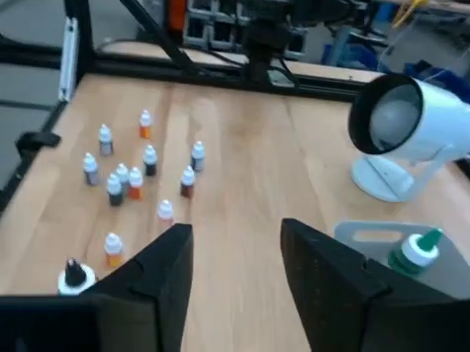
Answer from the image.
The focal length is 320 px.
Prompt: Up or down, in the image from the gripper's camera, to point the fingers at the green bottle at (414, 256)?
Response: down

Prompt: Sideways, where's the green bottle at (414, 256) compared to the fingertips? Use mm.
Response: right 189mm

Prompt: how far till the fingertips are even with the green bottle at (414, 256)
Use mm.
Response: ~166mm

